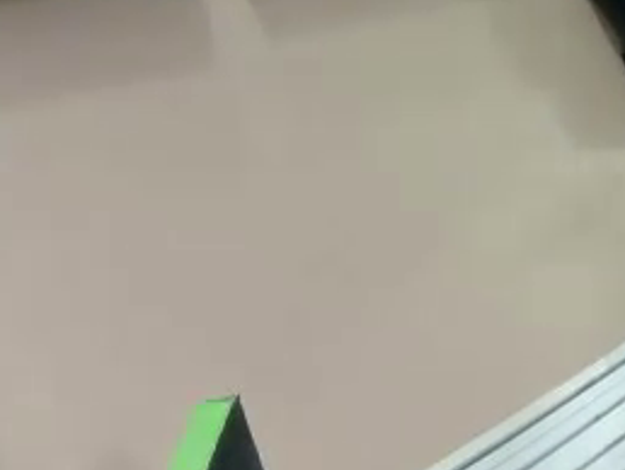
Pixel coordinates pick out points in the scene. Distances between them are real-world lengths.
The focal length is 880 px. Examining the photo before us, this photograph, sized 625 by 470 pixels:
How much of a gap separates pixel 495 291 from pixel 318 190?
14.1 cm

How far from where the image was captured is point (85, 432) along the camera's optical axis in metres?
0.463

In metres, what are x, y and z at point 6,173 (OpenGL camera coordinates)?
(-0.174, 0.031, -0.477)

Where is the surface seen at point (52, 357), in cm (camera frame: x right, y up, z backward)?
(-14.3, -6.7, -46.5)

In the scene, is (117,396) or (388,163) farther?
(388,163)

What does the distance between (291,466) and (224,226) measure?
0.145 meters

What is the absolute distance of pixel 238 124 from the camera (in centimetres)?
54.0

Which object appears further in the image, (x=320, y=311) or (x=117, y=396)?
(x=320, y=311)

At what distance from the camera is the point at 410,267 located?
22.20 inches

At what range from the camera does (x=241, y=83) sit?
0.547m

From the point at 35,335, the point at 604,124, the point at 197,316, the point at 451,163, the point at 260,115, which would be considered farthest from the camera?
the point at 604,124

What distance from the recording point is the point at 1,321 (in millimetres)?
458

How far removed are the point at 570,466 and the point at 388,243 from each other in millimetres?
316

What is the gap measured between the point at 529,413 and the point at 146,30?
450 mm

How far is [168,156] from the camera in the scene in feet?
1.697

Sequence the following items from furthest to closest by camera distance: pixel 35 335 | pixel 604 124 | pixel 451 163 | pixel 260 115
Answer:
pixel 604 124 → pixel 451 163 → pixel 260 115 → pixel 35 335

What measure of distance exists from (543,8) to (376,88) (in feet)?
0.589

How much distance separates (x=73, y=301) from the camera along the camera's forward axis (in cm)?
47.7

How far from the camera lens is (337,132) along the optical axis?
0.567 m

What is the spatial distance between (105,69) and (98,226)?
0.095 meters

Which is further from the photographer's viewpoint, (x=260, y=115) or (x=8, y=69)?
(x=260, y=115)

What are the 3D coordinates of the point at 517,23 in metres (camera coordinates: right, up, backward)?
(0.155, 0.163, -0.649)

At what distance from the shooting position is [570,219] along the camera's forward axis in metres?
0.625
